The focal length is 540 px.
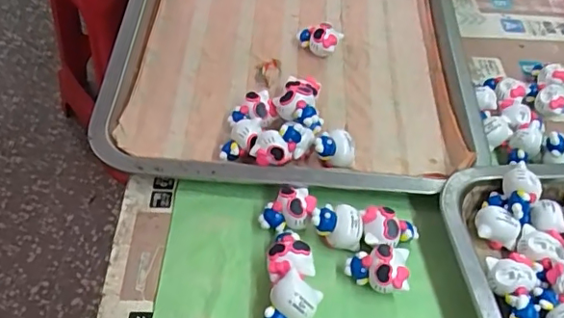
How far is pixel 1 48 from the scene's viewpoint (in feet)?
5.426

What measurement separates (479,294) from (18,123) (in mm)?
1427

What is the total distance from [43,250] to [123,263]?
3.170 feet

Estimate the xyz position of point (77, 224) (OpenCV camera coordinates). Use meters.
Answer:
(-0.467, 0.148, 1.232)

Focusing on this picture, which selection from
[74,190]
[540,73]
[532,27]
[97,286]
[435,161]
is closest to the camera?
[435,161]

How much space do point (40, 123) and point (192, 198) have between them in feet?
4.145

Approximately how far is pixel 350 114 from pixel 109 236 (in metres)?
0.955

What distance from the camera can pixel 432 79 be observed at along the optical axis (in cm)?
41.9

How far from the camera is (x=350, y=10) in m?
0.469

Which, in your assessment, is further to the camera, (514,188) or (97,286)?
(97,286)

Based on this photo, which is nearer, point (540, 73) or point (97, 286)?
point (540, 73)

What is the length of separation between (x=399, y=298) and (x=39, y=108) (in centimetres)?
141.6

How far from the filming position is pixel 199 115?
1.259 ft

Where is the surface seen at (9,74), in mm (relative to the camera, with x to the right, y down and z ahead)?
(-792, -245, 1569)

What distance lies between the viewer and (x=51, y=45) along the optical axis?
67.12 inches

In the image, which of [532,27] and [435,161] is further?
[532,27]

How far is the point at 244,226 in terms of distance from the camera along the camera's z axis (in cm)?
32.7

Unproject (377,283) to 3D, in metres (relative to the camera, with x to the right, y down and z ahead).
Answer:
(0.053, 0.068, 0.296)

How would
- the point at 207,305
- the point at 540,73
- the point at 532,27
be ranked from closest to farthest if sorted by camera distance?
the point at 207,305 → the point at 540,73 → the point at 532,27

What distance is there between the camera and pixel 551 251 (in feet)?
1.000

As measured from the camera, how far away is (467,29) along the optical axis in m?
0.490

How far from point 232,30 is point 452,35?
0.180 m

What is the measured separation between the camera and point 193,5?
0.471 meters
